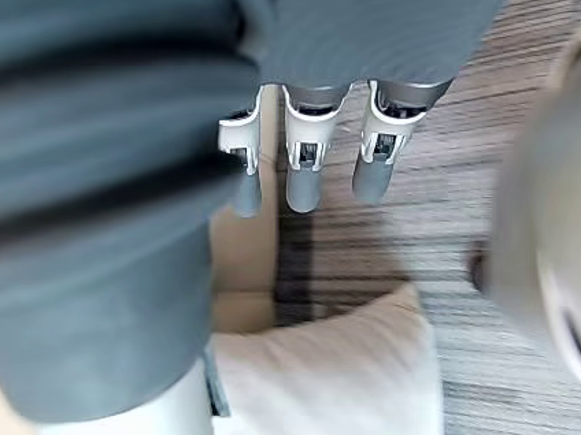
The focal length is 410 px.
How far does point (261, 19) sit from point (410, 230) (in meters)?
0.560

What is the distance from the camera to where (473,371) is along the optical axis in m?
0.555

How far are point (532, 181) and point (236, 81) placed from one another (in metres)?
0.132

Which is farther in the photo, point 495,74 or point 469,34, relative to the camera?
point 495,74

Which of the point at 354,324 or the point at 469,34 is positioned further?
the point at 354,324

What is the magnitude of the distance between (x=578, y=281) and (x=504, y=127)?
1.534 feet

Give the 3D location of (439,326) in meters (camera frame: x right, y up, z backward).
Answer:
(0.204, -0.150, -0.575)

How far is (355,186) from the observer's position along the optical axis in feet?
0.605

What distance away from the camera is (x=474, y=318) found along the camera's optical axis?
21.86 inches

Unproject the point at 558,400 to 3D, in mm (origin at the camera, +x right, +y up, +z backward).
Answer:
(329, -225, -517)

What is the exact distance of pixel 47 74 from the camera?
44 millimetres

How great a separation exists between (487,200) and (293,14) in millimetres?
544

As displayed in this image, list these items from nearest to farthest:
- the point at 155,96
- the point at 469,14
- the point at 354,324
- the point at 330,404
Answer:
the point at 155,96
the point at 469,14
the point at 330,404
the point at 354,324

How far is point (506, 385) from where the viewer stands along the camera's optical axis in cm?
53.9

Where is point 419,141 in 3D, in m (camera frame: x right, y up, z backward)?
(0.179, 0.104, -0.591)

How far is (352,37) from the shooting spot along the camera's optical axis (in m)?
0.079

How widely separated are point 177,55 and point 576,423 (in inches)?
25.26

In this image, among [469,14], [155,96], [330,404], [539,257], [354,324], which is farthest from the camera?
[354,324]

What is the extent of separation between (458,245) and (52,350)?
1.865 ft

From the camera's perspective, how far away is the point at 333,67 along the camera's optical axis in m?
0.086

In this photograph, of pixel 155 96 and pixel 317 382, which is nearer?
pixel 155 96

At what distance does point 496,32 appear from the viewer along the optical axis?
55.0cm

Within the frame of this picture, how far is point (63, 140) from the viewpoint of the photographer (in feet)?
0.152
